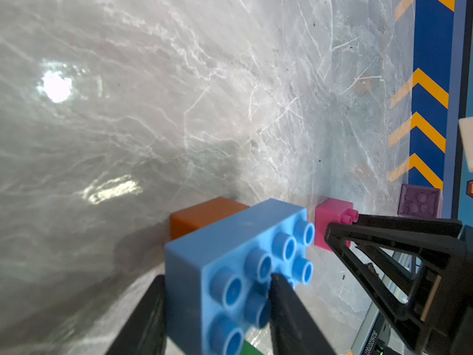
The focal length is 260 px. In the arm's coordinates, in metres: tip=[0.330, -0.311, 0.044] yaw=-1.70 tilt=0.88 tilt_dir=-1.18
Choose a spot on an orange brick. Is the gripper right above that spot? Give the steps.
Orange brick: at (203, 214)
Going straight down, the gripper lands at: (221, 288)
Gap right in the image ≈ 0.009 m (measured in the arm's xy plane; from this camera angle, the point appears left of the landing spot)
Gap up in the image ≈ 0.019 m
Image right, in the arm's axes = (cos(yaw), sin(yaw)) = (cos(-1.70), sin(-1.70)) = (-0.129, -0.992)
Image up, in the arm's axes = (-sin(yaw), cos(yaw)) = (0.992, -0.129)
Move = gap right * image right + gap up * image up = 0.009 * (-0.129, -0.992) + 0.019 * (0.992, -0.129) = (0.018, -0.011) m
Goal = tip + move = (0.330, -0.311) + (0.018, -0.011) = (0.348, -0.322) m
Distance to move = sqrt(0.018^2 + (-0.011)^2) = 0.021 m
Lined up (within 0.02 m)? 0.021 >= 0.02, so no
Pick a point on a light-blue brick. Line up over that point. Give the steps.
Light-blue brick: at (219, 247)
Going straight down, the gripper lands at: (221, 288)
Gap right in the image ≈ -0.008 m
Gap up in the image ≈ 0.019 m
Image right, in the arm's axes = (cos(yaw), sin(yaw)) = (cos(-1.70), sin(-1.70)) = (-0.129, -0.992)
Image up, in the arm's axes = (-sin(yaw), cos(yaw)) = (0.992, -0.129)
Move = gap right * image right + gap up * image up = -0.008 * (-0.129, -0.992) + 0.019 * (0.992, -0.129) = (0.020, 0.005) m
Goal = tip + move = (0.330, -0.311) + (0.020, 0.005) = (0.350, -0.306) m
Distance to move = sqrt(0.020^2 + 0.005^2) = 0.021 m
Lined up to begin with (within 0.02 m)? 0.021 >= 0.02, so no
